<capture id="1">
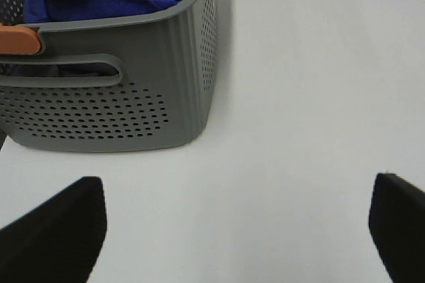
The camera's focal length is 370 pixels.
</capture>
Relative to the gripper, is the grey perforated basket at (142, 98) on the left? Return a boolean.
True
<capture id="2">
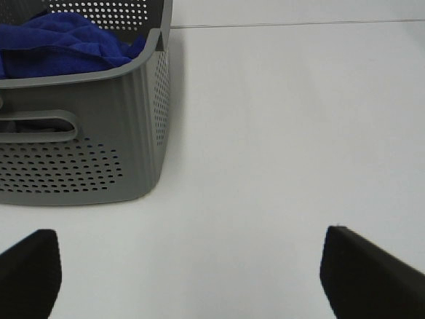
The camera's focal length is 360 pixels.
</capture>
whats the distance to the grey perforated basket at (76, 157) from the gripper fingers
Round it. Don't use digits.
Twenty-six centimetres
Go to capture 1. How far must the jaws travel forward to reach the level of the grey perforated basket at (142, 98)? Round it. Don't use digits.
Twenty-three centimetres
